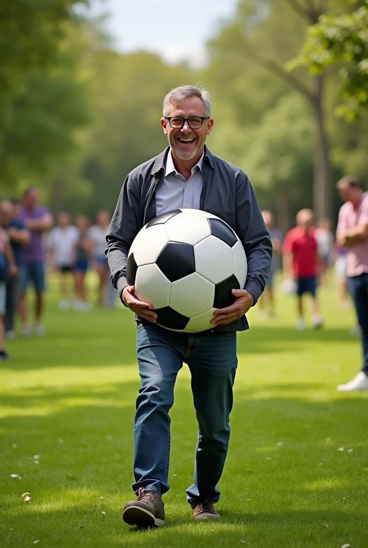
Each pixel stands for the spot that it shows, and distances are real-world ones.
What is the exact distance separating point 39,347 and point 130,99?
199ft

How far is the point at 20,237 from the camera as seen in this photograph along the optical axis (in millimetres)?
14539

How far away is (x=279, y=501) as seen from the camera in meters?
5.26

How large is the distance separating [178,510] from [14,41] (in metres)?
14.0

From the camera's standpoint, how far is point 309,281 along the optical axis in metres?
17.0

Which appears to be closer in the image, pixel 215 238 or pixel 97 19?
pixel 215 238

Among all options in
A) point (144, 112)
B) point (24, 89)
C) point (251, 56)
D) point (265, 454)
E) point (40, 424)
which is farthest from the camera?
point (144, 112)

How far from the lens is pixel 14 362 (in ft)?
40.0

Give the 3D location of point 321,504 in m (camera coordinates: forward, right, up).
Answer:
(5.14, 0.87, -1.46)

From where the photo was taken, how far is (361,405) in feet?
27.7

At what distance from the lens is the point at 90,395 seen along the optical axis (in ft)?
31.4

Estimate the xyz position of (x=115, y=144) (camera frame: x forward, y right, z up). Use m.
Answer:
(71.12, -5.97, 11.36)

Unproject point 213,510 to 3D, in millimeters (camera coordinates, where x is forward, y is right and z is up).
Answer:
(4938, 177, -1436)

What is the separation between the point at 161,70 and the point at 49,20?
58539 mm

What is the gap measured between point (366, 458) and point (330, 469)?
1.36ft

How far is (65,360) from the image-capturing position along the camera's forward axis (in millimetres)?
12594

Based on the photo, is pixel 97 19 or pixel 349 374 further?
pixel 97 19

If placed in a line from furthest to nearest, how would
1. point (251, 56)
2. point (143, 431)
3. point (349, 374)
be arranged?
point (251, 56)
point (349, 374)
point (143, 431)

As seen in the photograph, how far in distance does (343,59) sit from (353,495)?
20.0ft

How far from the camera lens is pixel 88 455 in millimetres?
6676

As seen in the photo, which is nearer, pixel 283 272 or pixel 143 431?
pixel 143 431

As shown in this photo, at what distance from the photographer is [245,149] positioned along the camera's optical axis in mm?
55594

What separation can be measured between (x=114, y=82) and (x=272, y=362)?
63.3m
